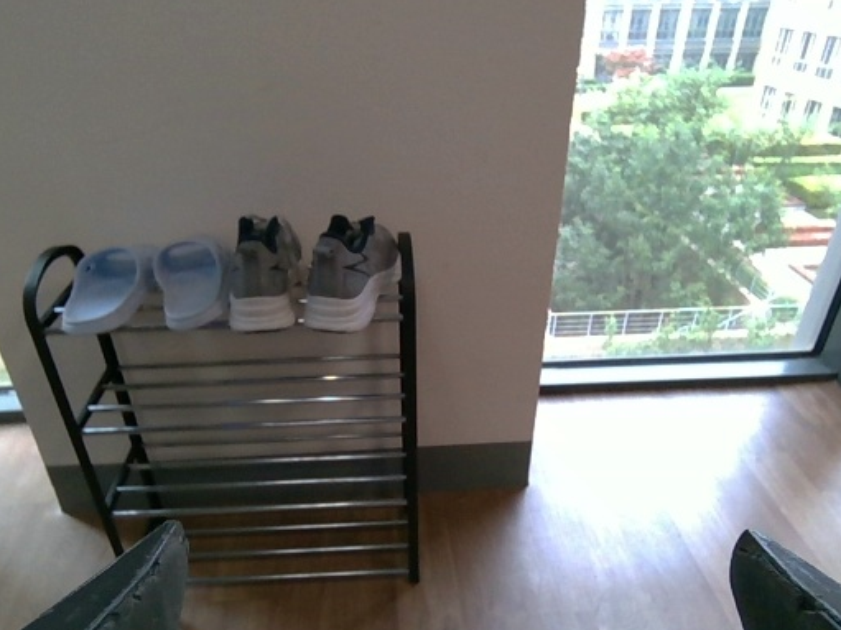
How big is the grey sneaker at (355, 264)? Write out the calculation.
True size ≈ 14.3 cm
Edge pixels: (348, 331), (360, 221)
Size in the image = sqrt((360 - 348)^2 + (331 - 221)^2) = 111 px
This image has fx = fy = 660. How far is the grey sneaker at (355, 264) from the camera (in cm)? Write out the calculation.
Distance = focal length * true size / size in the image = 660 * 14.3 / 111 = 85.0 cm
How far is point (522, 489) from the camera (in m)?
1.261
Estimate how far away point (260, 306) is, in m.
0.816
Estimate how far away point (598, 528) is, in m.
1.171
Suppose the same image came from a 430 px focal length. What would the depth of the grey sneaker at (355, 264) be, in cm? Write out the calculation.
Distance = focal length * true size / size in the image = 430 * 14.3 / 111 = 55.4 cm
